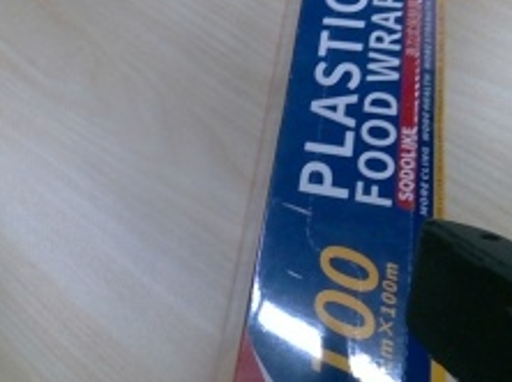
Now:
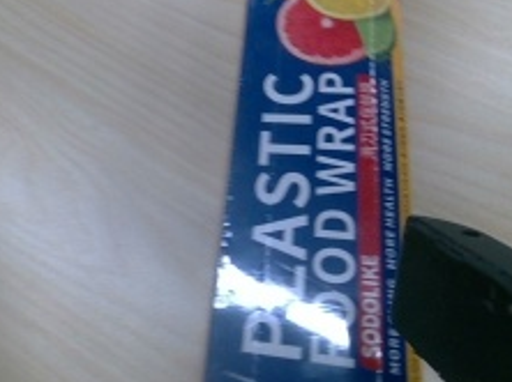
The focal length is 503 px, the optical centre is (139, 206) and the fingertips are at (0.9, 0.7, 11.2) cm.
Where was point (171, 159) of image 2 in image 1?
[225, 75]
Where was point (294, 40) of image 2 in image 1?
out of view
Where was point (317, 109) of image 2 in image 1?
[370, 17]
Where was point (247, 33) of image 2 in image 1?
out of view
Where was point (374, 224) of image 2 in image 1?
[414, 104]
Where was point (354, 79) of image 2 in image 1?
out of view
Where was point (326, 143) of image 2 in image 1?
[376, 43]
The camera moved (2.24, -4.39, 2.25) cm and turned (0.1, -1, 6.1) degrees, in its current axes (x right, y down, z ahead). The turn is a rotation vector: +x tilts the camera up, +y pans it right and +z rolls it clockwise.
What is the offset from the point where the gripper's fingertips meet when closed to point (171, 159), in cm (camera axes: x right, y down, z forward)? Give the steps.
Same point in image 1: (225, 75)
Lens distortion: small
With the camera's turn undone = (225, 75) rotated by (-0.1, 1, -6.1) degrees = (220, 67)
Parallax in y = 67 - 159 = -92 px
Pixels from centre = 67 - 206 = -139 px
Depth = (focal length * move down - pixels from centre * move ahead) / parallax = (503 * (-4.39) - (-139) * 2.25) / (-92) = (-2208.17 - (-312.75)) / (-92) = -1895.42 / (-92) = 20.6 cm
Right of the camera = (x - centre x) * depth / focal length = (171 - 139) * 20.6 / 503 = 1.3 cm
Down from the camera = (y - centre y) * depth / focal length = (159 - 206) * 20.6 / 503 = -1.9 cm
From the fingertips = (right, down, depth) - fingertips = (1.3, -1.9, 20.6) - (0.9, 0.7, 11.2) = (0.4, -2.6, 9.4) cm
Between the fingers? no
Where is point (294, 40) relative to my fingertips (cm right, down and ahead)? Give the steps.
Same point in image 1: out of view, so can't triangulate
Estimated depth ~ 15.8 cm
Right of the camera = (x - centre x) * depth / focal length = (294 - 139) * 15.8 / 503 = 4.9 cm
Down from the camera = (y - centre y) * depth / focal length = (40 - 206) * 15.8 / 503 = -5.2 cm
From the fingertips = (right, down, depth) - fingertips = (4.9, -5.2, 15.8) - (0.9, 0.7, 11.2) = (4.0, -5.9, 4.6) cm
Between the fingers? no
